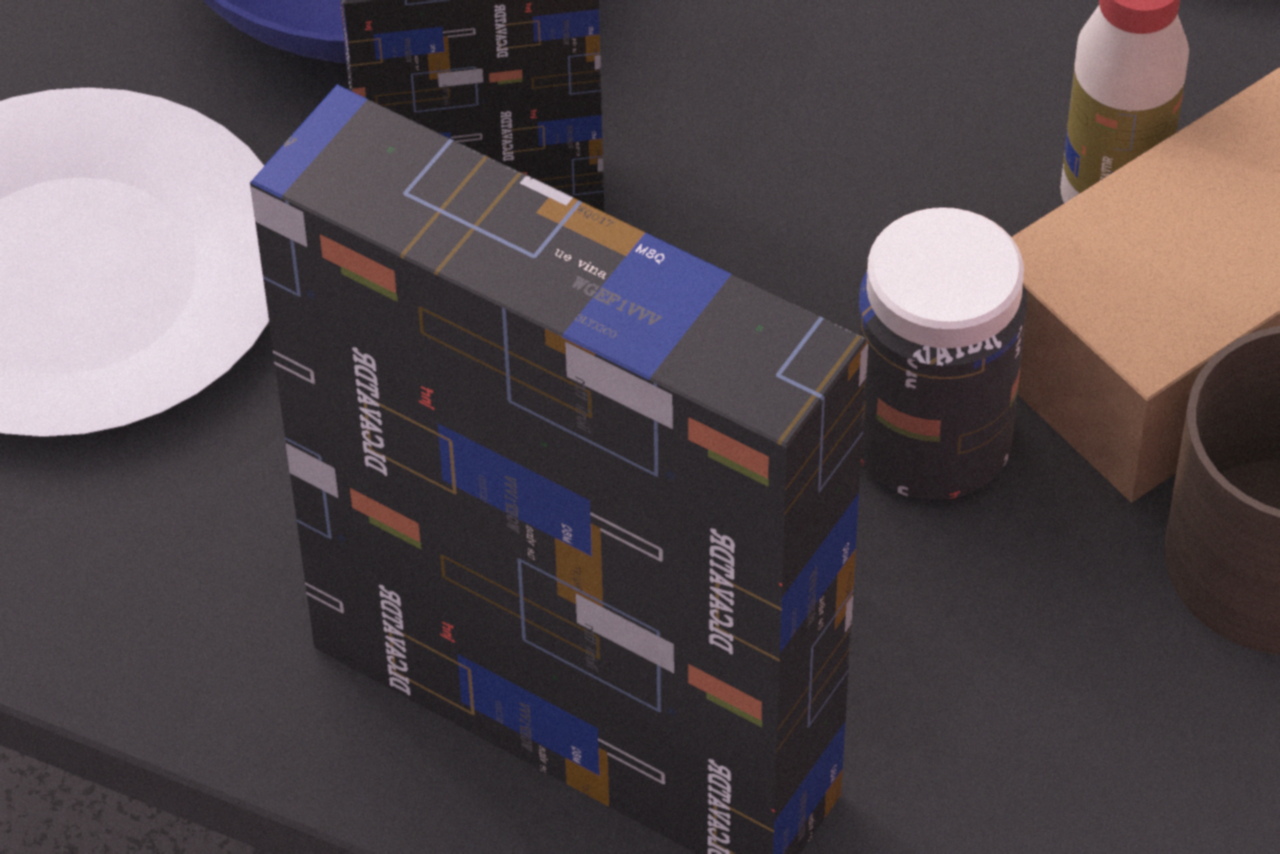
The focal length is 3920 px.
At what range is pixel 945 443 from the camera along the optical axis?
1.441 m

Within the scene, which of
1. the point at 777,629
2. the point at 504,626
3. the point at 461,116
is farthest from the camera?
the point at 461,116

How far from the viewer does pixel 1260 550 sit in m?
1.388

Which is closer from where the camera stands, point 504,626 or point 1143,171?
point 504,626

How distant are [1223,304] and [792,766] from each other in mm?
261

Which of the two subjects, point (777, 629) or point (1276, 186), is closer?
point (777, 629)

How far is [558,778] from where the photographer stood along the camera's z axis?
1.403 meters

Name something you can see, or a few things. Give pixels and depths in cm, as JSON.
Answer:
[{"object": "box", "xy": [565, 478], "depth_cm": 124.9}]

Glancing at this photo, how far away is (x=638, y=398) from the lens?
1.190 meters

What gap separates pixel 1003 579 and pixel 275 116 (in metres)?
0.365

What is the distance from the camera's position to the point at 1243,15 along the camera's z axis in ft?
5.323

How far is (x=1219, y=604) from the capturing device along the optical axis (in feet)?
4.677

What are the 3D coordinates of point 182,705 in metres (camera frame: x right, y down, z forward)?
(-0.166, 0.101, 1.425)

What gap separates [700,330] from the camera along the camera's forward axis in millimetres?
1189

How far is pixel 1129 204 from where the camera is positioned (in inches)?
58.19

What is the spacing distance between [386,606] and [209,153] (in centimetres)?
26.5

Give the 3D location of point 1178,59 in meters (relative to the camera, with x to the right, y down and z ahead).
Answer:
(0.204, -0.140, 1.488)

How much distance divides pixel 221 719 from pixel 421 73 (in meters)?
0.248
